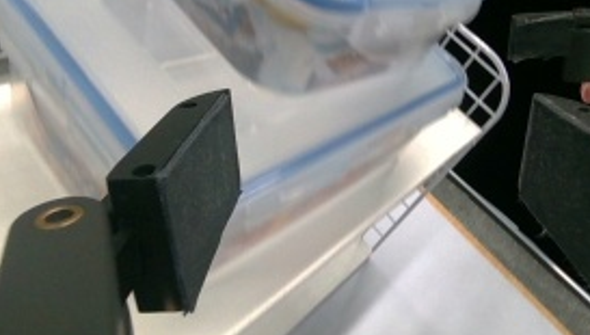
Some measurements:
**Is it the case that point [418, 210] lies farther from the camera than point [195, 33]?**
yes

**Which is further into the scene, point [33, 173] or point [193, 150]? Tell me briefly.**
Of point [33, 173] and point [193, 150], the camera is farther from point [33, 173].

**distance from camera to point [381, 44]? Tell me briefly.**
The range from the camera to point [381, 44] is 16.3 centimetres.

**When you look at this photo, can you tell me which of the two, point [435, 286] or point [316, 152], is positioned farther away from the camera that took it? Tell me briefly.**
Measured from the camera, the farther of point [435, 286] and point [316, 152] is point [435, 286].

